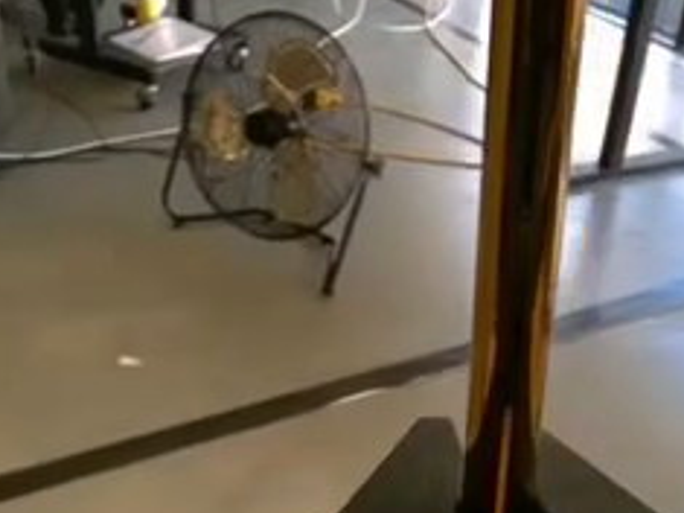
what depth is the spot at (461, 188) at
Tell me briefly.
I'd say 280 cm.
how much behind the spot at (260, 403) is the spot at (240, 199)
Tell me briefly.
Looks like 49 cm.
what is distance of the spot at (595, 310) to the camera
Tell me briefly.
Approximately 228 cm.
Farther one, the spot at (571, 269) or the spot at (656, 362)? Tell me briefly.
The spot at (571, 269).
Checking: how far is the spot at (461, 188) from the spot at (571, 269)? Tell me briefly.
I'd say 49 cm.
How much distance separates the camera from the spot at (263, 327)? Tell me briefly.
Roughly 213 cm.
